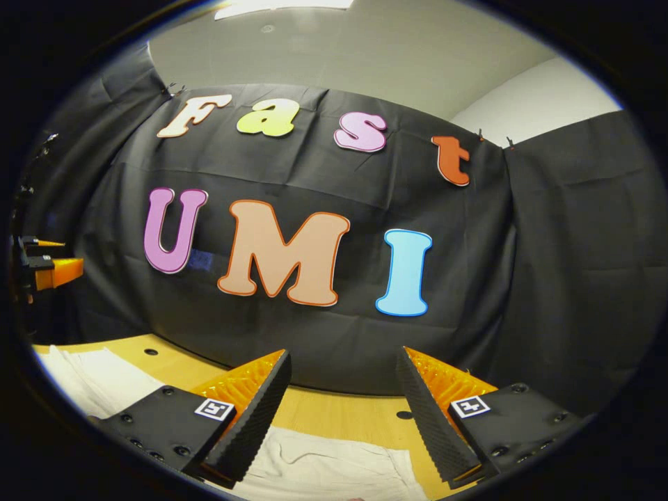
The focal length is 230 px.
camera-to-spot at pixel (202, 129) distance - 60.5 centimetres
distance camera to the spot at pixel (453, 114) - 207.0 centimetres
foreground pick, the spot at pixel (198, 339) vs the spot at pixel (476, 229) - The spot at pixel (198, 339)
